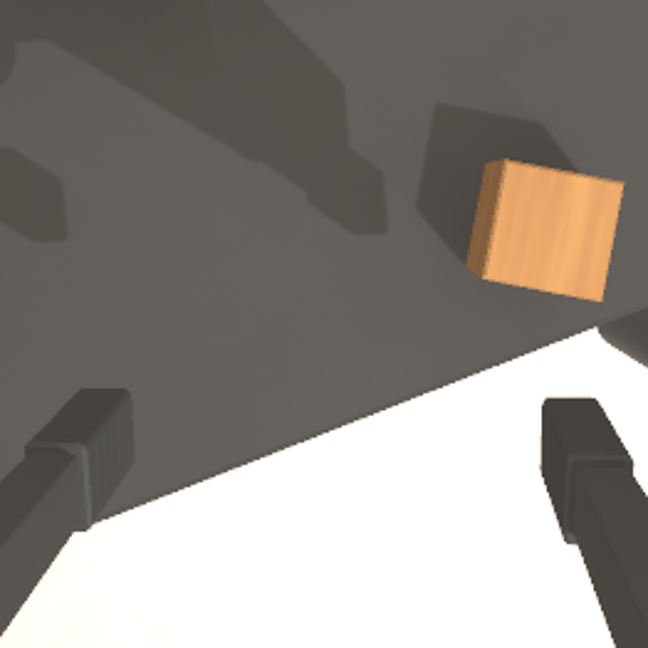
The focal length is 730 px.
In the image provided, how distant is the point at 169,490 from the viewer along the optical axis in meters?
0.188

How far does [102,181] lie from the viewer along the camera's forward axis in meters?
0.174

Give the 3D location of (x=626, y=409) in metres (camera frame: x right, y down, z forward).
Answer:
(0.391, 0.101, 0.957)

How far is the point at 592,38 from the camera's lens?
0.529ft

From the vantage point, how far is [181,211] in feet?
0.572

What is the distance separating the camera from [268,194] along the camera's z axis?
6.79 inches

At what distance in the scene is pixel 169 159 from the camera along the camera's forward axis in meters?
0.172

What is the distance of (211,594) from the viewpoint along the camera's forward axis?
3.381ft

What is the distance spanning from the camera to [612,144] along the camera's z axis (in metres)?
0.166

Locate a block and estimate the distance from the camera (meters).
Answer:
(545, 228), 0.146 meters
